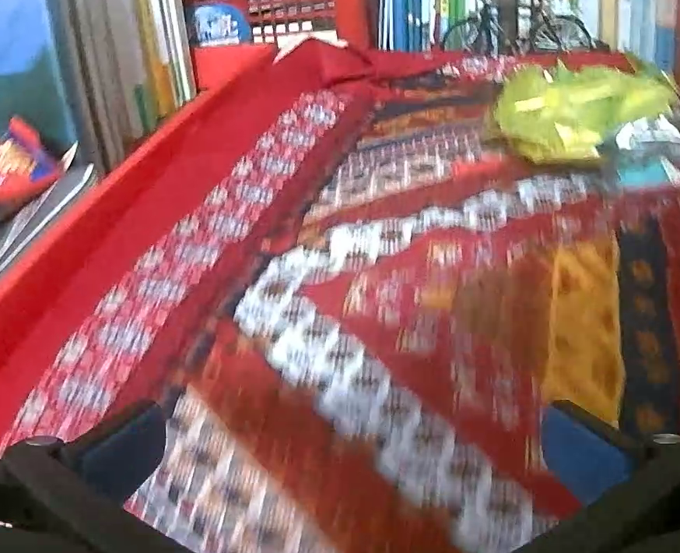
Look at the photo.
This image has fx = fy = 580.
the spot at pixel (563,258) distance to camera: 32.0 cm.
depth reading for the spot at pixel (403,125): 48.1 cm.
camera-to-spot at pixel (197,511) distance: 22.3 cm.
